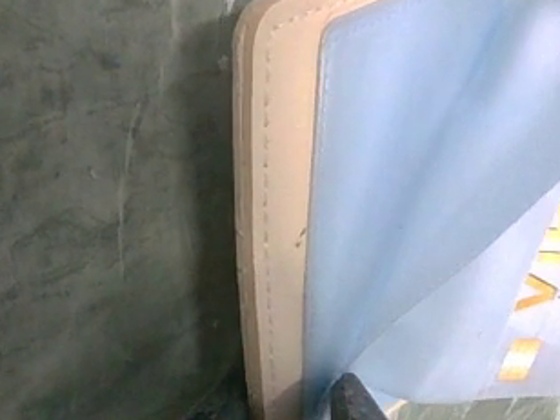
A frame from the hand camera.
depth reading for the spot at (11,193):
4.2 in
the spot at (391,319) range from camera:
5.9 in
the spot at (470,286) depth from viewpoint:
6.2 in
